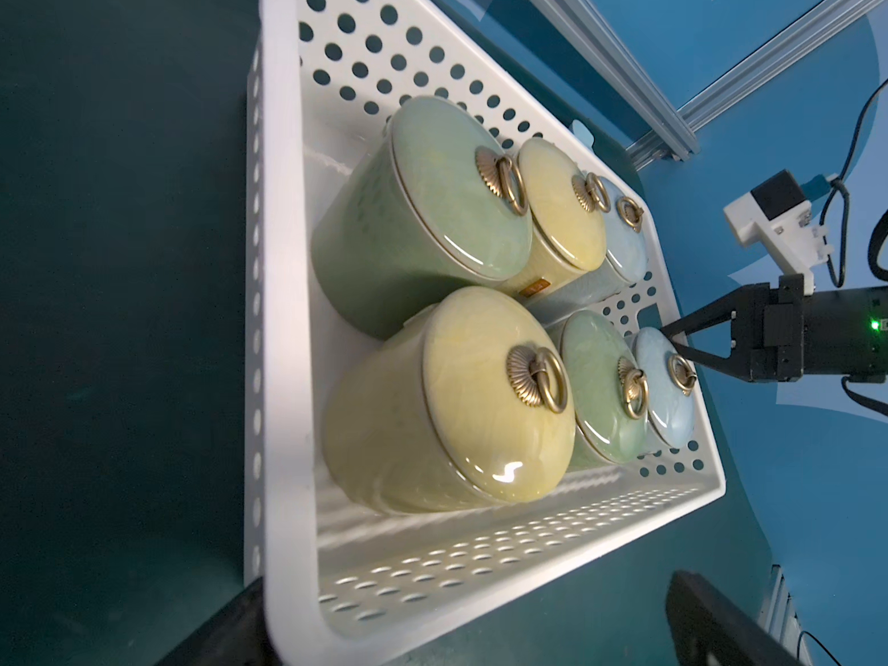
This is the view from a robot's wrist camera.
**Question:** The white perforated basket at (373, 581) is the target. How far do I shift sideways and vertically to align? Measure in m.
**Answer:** left: 0.043 m; down: 0.047 m

